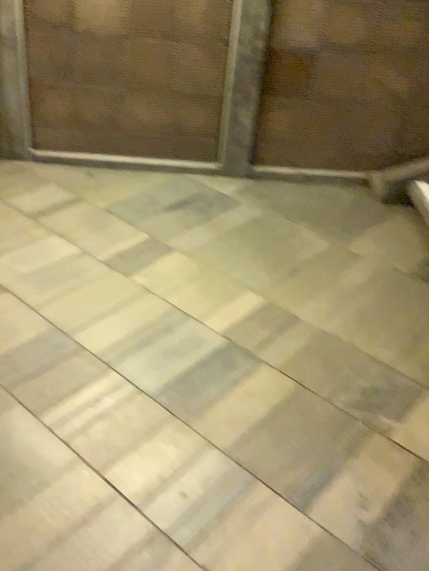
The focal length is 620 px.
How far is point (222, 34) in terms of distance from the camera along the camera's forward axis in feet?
9.73

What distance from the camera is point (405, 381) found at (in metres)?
2.17

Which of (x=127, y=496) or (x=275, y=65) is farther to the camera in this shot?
(x=275, y=65)

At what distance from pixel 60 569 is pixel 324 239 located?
1.89 metres

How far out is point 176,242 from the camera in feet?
9.11

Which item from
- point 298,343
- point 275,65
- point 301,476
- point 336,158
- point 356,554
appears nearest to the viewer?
point 356,554

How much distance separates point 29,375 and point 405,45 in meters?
2.35

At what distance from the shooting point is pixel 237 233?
288 cm

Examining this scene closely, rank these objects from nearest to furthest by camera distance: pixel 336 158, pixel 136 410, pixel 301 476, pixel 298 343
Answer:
pixel 301 476
pixel 136 410
pixel 298 343
pixel 336 158

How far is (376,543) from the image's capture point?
1.64 m

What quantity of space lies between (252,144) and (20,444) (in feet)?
6.84

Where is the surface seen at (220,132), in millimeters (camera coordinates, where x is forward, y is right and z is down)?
(3255, 31, -814)

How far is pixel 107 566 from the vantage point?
151 cm

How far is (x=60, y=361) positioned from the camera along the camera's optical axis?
2.07 metres

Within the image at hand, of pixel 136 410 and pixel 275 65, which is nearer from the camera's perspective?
pixel 136 410

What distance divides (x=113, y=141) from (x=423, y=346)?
1.91m

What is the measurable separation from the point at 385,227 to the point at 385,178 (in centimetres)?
42

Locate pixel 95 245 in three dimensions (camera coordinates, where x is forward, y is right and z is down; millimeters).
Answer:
(2695, -521, -177)

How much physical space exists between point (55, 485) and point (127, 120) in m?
2.10

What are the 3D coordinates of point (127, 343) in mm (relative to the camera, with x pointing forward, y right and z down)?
(2179, -305, 203)

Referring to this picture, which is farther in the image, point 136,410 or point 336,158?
point 336,158

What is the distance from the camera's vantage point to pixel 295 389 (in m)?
2.08

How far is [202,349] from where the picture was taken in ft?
7.19
